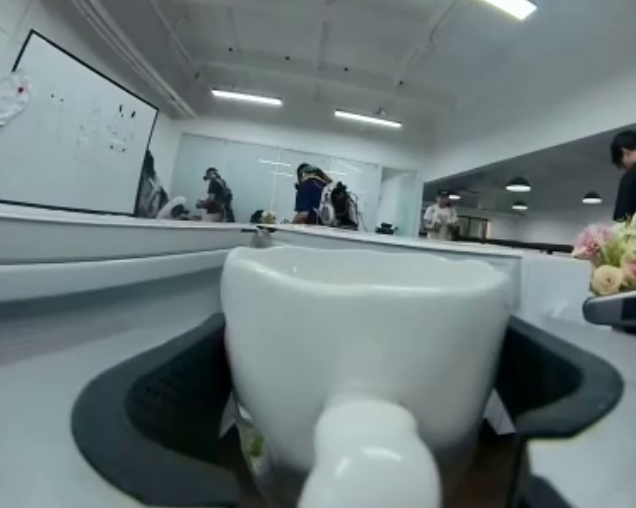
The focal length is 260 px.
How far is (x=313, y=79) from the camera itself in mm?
4189

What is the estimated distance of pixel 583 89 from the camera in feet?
5.030

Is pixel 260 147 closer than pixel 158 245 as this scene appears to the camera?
No

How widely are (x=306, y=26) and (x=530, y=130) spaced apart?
3.683 m

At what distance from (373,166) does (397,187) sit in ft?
2.451

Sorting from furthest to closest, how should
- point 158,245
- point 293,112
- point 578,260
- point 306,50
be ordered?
point 293,112, point 306,50, point 578,260, point 158,245

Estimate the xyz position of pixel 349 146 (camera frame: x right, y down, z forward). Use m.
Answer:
(0.651, -2.339, 5.258)

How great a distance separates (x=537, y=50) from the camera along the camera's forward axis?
1951 millimetres

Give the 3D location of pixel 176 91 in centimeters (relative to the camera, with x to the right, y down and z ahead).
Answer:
(-269.9, -275.8, 390.7)

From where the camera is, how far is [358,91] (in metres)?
4.434

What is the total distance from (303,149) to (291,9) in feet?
9.332

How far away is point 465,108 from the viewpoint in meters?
3.837

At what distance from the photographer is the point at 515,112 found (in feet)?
8.727

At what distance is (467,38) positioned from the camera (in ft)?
7.842

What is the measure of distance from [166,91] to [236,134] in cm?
167.9

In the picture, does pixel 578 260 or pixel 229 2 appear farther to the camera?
pixel 229 2

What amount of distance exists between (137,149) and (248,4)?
2764 mm

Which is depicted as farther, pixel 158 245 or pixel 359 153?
pixel 359 153

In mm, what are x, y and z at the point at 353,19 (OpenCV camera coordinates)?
(370, -3248, 2649)

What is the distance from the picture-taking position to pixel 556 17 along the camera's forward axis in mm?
1444

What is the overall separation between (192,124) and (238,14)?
2740mm

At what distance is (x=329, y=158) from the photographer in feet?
17.319

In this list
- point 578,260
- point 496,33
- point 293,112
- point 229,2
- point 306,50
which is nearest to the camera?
point 578,260
